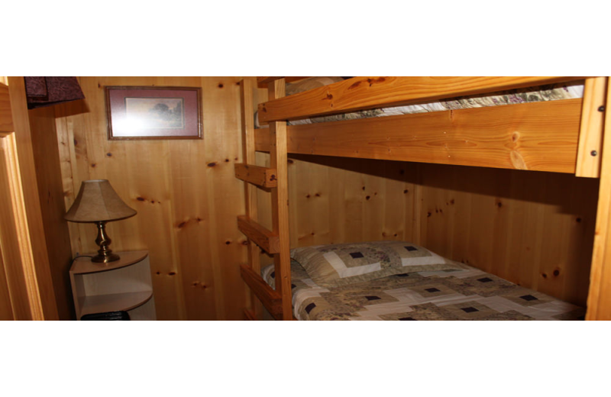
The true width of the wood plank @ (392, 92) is 0.12 metres.
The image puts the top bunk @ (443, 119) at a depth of 2.02 metres.
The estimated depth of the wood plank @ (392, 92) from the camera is 2.00 metres.
